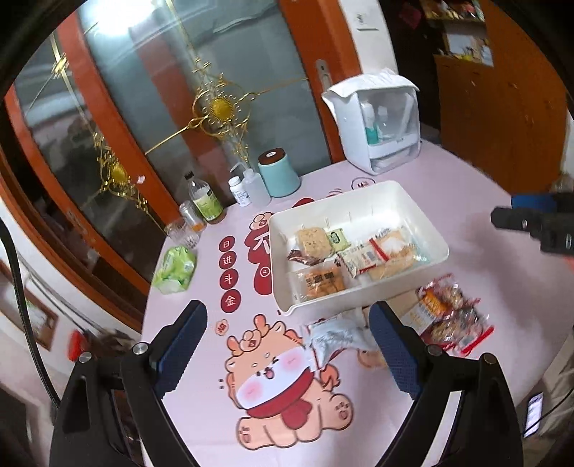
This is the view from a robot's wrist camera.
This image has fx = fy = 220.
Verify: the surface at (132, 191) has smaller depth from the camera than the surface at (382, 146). no
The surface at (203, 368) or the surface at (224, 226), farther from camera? surface at (224, 226)
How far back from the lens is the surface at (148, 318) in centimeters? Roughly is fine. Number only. 52
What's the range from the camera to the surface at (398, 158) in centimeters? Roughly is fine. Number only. 59
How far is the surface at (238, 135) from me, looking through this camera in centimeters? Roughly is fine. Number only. 63
